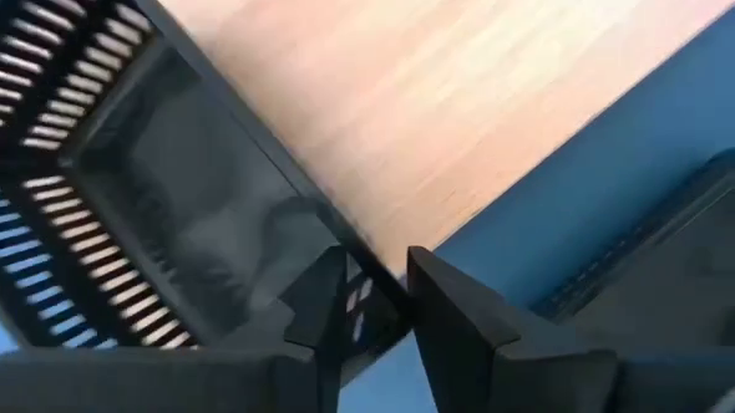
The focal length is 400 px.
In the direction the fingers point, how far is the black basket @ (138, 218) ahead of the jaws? 77 mm
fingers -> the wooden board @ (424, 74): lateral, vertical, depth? 23 mm right, 46 mm up, 72 mm forward
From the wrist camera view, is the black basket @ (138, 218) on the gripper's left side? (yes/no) yes
